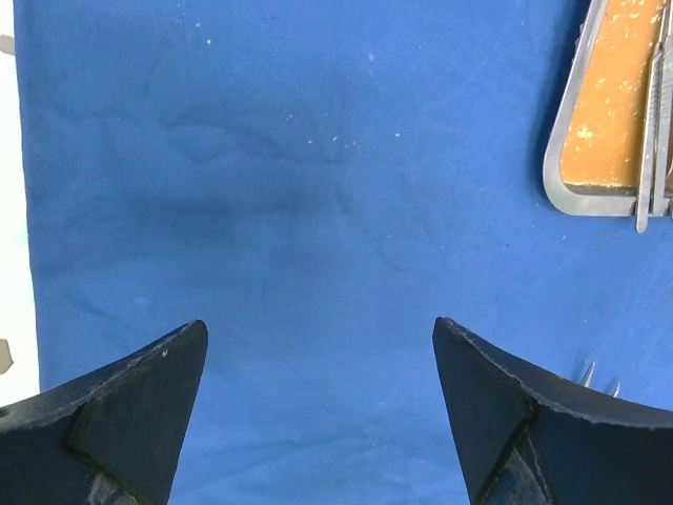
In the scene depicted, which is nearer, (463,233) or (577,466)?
(577,466)

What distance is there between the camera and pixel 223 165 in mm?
178

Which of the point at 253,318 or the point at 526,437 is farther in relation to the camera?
the point at 253,318

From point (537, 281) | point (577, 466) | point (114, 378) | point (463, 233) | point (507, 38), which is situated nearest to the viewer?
point (577, 466)

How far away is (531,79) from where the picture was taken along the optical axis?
209mm

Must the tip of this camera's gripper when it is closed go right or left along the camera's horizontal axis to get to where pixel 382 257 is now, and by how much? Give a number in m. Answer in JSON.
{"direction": "right", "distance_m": 0.029}

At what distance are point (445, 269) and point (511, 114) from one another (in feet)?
0.297

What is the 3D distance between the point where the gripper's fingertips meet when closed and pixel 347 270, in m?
0.072

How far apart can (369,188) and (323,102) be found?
0.047 metres

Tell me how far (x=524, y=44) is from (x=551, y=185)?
0.076 meters

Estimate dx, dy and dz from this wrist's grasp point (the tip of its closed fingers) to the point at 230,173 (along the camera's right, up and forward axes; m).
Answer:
(-0.041, 0.061, 0.032)

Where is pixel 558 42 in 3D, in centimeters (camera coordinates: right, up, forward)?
(11.0, 10.8, 20.6)

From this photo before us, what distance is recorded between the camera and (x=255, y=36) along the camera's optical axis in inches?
6.41

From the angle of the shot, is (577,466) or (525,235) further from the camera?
(525,235)

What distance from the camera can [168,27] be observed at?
153mm

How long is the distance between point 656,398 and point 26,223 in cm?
48.5

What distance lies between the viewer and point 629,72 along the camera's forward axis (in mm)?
224

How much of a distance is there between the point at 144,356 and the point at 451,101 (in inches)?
6.84

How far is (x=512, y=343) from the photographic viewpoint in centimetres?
28.0

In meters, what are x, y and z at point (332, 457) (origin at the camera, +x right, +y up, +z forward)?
(-0.007, -0.132, 0.267)

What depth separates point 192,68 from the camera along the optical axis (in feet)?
0.526

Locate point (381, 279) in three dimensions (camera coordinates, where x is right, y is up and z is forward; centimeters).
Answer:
(2.1, -1.3, 22.6)

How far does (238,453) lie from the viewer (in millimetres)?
241

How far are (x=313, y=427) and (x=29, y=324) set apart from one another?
16.0 centimetres

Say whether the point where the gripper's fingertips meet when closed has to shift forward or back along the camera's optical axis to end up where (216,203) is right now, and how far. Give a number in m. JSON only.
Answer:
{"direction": "forward", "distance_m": 0.035}

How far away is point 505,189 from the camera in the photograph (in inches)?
9.06

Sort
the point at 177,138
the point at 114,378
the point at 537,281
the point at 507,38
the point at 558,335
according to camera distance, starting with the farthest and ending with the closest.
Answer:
1. the point at 558,335
2. the point at 537,281
3. the point at 507,38
4. the point at 177,138
5. the point at 114,378
